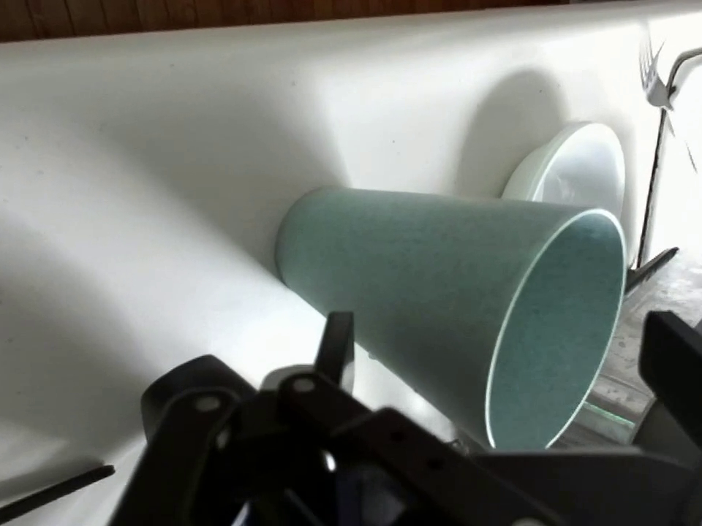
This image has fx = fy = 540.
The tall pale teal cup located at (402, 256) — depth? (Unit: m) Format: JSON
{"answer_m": 0.172}

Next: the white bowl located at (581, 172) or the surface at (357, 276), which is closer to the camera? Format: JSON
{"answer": "surface at (357, 276)"}

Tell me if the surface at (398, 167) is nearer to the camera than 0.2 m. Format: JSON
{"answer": false}

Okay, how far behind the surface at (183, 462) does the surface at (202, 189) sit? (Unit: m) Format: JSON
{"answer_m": 0.123}

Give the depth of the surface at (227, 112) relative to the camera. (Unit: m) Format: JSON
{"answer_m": 0.213}

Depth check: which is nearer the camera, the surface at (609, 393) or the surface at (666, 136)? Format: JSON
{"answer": "surface at (609, 393)"}

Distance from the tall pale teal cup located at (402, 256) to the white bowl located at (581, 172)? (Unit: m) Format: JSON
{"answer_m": 0.260}

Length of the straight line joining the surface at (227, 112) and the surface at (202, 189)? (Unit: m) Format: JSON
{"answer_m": 0.031}

